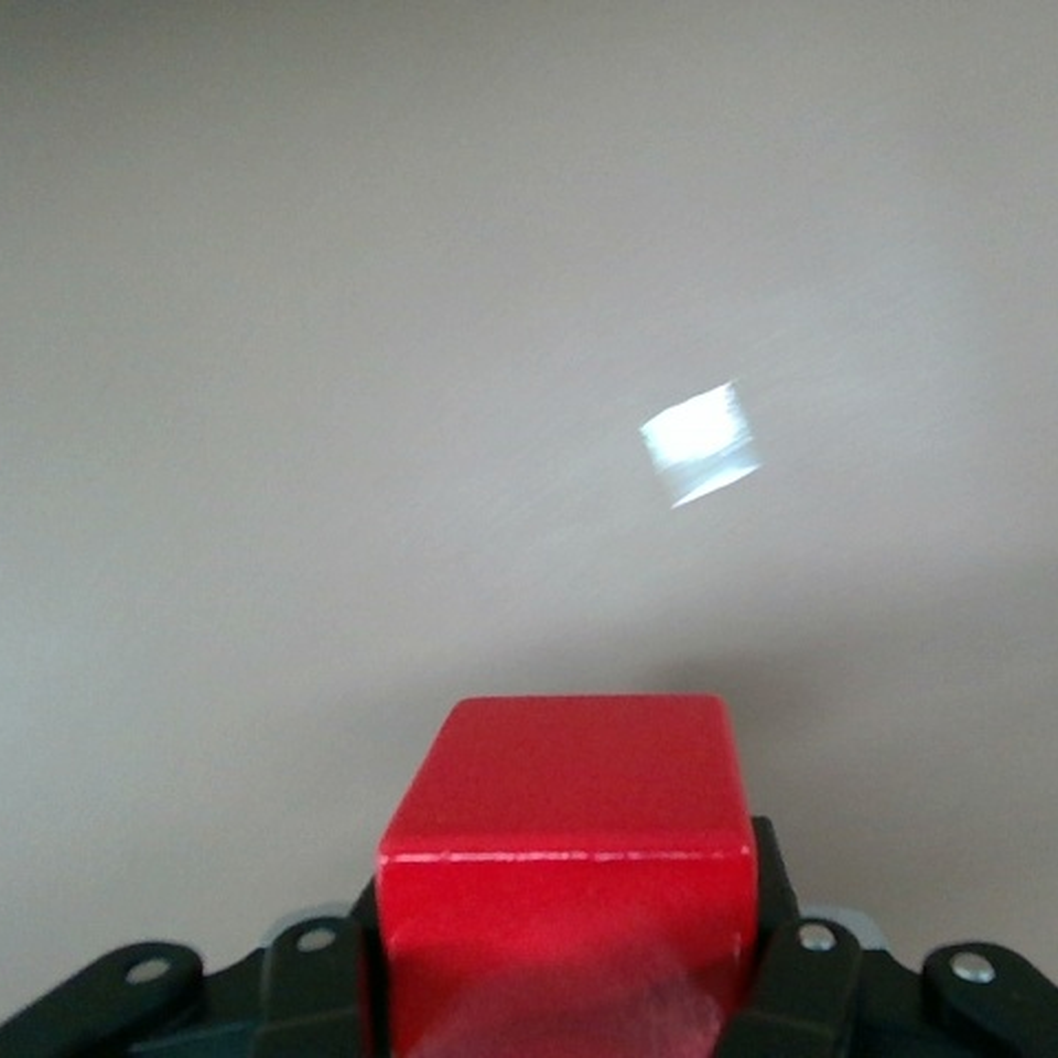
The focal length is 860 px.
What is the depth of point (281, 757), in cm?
28.7
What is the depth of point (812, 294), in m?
0.28
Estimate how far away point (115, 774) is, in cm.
28.9
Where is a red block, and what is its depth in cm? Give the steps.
Location: (569, 871)
Opposite edges: (378, 877), (754, 877)
Span in the image = 754 - 378 = 376 px
True span ~ 4.9 cm
Distance = focal length * true span / span in the image = 860 * 4.9 / 376 = 11.2 cm
